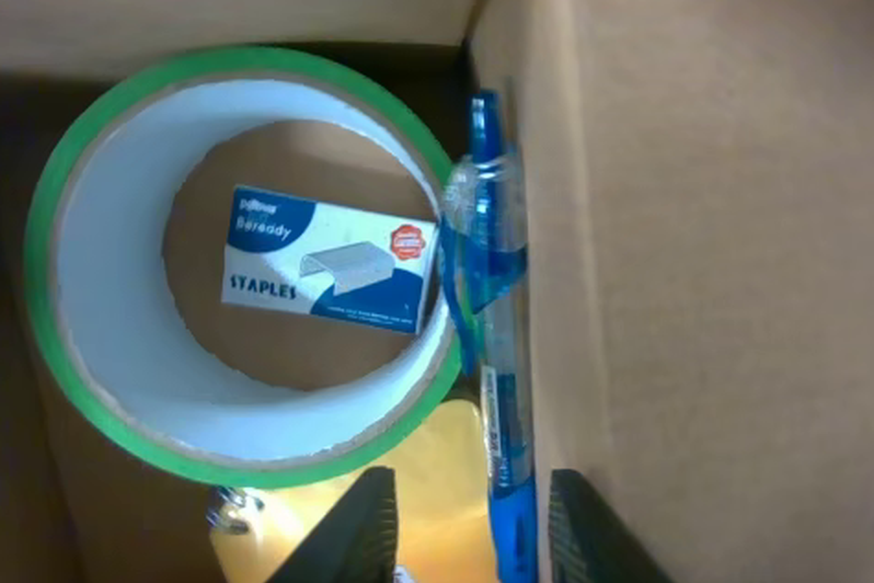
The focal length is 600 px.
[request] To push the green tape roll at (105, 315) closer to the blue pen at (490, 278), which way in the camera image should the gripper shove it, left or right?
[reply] Right.
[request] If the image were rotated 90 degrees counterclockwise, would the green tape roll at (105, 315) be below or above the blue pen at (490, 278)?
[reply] Below.
